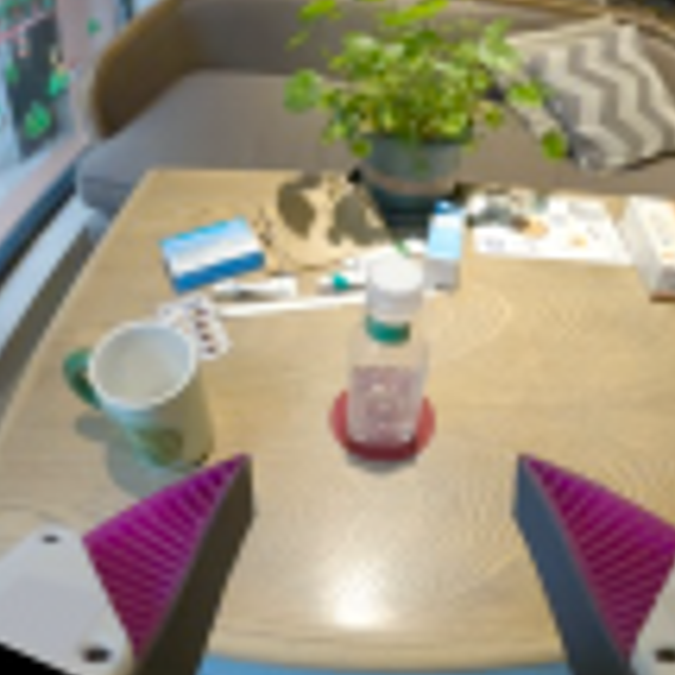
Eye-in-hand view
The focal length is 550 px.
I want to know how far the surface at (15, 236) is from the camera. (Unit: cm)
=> 125.8 cm
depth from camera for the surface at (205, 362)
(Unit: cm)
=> 51.9 cm
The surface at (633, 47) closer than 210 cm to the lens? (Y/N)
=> Y
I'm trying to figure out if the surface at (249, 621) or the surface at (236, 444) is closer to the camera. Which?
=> The surface at (249, 621)
